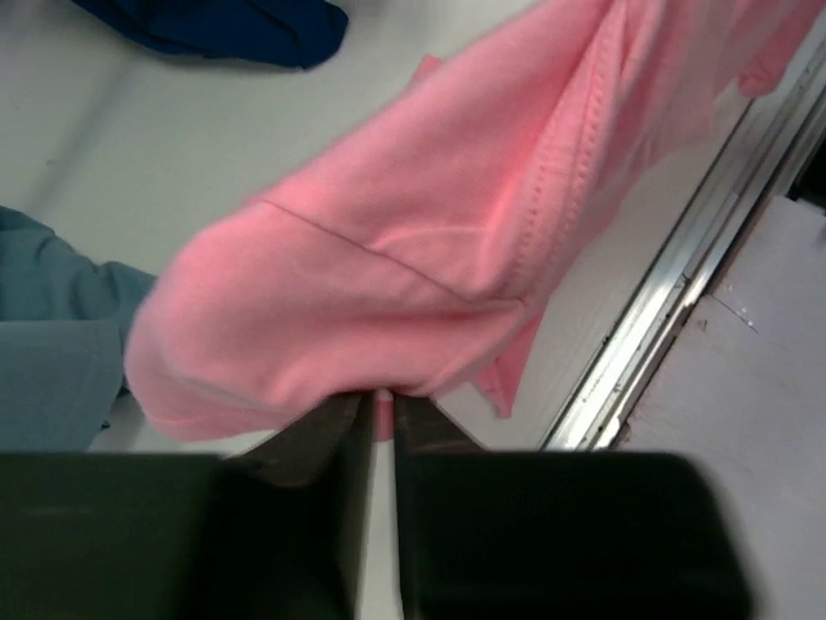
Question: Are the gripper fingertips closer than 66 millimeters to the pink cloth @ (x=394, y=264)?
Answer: Yes

